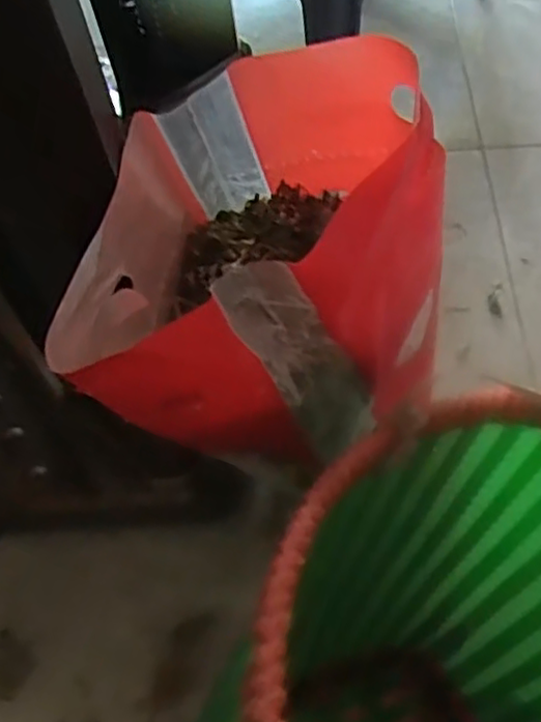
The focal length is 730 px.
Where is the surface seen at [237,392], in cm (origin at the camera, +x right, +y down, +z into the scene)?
(-1.7, 1.6, 38.3)

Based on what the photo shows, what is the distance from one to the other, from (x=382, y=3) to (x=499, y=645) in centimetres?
97.4

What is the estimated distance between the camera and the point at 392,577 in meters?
0.50

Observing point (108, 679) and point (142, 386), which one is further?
point (108, 679)

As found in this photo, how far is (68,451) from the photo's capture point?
0.65m

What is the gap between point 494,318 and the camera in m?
0.78

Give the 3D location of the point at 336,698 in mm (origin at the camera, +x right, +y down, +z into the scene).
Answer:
(51, 258, 565)

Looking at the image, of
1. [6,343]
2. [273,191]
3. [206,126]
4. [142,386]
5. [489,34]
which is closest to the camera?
[142,386]

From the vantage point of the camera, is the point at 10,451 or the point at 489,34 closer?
the point at 10,451

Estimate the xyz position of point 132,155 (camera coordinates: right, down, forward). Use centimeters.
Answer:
(-7.2, -10.7, 37.9)

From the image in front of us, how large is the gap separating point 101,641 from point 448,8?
97.7cm

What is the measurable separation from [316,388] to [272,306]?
0.211 feet

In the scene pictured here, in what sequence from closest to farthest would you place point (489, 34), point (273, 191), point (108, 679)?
point (273, 191)
point (108, 679)
point (489, 34)

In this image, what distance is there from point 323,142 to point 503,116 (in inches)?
25.35

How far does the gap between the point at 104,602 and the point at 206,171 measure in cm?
41.2

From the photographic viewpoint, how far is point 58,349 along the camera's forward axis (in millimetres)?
350

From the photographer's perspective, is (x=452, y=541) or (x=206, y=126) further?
(x=452, y=541)

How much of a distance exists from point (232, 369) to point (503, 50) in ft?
2.97

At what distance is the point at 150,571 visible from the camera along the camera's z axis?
676 millimetres

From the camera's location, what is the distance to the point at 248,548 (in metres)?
0.68

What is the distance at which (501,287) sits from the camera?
0.80 m

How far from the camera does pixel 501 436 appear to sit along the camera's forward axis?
1.396 feet

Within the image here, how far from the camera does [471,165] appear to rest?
0.93 metres
